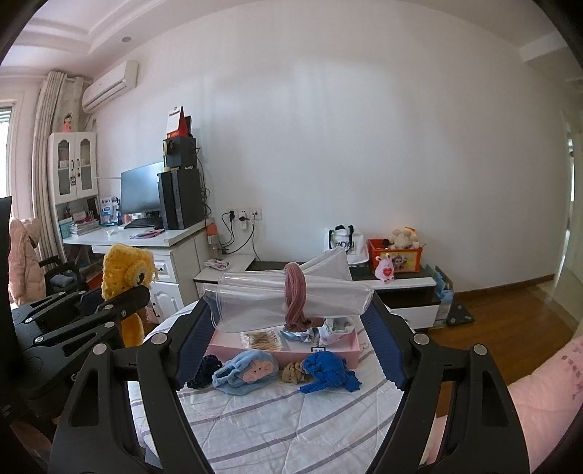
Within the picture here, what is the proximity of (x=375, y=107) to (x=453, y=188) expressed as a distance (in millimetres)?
861

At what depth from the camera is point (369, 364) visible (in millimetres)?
353

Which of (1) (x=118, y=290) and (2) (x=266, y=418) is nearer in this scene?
(1) (x=118, y=290)

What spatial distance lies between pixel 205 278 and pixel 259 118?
1.22m

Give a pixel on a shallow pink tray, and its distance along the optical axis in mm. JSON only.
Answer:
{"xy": [350, 352], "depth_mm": 340}

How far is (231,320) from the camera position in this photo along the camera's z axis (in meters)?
0.10

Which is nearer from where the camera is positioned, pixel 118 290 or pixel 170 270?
pixel 118 290

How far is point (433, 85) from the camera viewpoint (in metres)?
1.17

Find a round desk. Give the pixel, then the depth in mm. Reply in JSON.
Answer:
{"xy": [292, 419], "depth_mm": 255}

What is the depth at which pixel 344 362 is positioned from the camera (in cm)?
33.3

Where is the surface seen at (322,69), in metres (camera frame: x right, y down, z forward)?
(0.246, -1.237, 1.313)

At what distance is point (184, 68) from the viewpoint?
145.9 cm

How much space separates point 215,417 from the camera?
0.832 ft

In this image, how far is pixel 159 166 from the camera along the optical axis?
5.218ft

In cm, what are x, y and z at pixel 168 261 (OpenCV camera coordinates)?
(-74.0, 14.8, 123.8)

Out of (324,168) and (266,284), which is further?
(324,168)

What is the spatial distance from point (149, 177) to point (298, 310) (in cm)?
204.5

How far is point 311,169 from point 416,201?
2.692 ft

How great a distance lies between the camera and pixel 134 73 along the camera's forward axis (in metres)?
1.50
